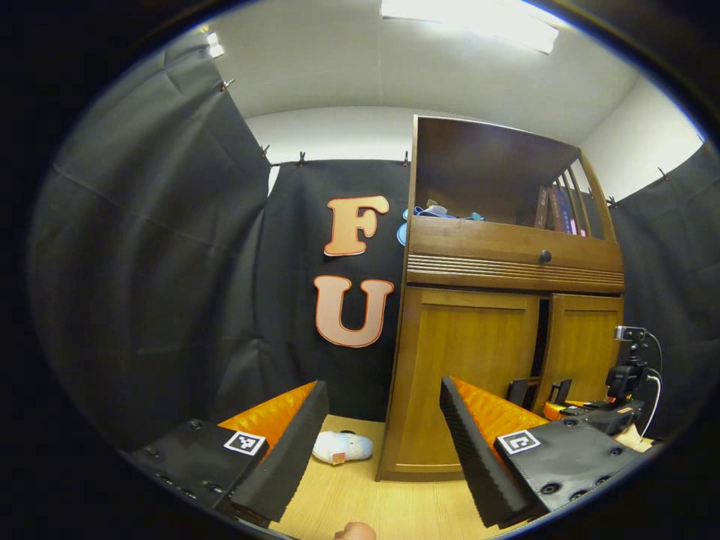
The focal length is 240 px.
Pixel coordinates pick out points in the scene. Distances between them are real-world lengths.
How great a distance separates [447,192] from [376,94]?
5.602 feet

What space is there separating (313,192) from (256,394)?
1102 millimetres

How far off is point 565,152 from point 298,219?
119.5 cm

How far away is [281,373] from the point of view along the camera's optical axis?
93.9 centimetres

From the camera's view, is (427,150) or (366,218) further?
(366,218)

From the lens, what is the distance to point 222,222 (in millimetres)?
806

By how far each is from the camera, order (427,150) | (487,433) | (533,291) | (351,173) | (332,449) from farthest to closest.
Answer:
(351,173), (427,150), (332,449), (533,291), (487,433)

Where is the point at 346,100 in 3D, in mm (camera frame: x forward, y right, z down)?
(1780, -180, -1858)

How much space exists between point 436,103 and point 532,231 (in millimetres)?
2112

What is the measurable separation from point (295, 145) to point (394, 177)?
3.533ft

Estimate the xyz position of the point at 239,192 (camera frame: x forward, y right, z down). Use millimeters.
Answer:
(900, -529, -379)

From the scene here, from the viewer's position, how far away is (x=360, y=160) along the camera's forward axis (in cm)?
118.8

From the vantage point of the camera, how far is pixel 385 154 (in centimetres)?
119.3

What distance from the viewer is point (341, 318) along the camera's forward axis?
3.123 feet

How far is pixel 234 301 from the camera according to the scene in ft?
2.830

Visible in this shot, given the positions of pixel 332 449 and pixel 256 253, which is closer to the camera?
pixel 332 449

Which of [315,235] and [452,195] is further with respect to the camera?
[315,235]

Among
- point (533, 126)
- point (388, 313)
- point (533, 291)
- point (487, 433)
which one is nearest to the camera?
point (487, 433)

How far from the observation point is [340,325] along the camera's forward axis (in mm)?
948

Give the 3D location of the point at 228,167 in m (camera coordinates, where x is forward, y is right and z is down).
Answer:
(0.784, -0.542, -0.466)

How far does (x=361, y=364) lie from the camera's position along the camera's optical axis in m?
0.923

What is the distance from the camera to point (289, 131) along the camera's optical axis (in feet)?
5.893

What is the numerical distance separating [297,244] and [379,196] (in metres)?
0.458
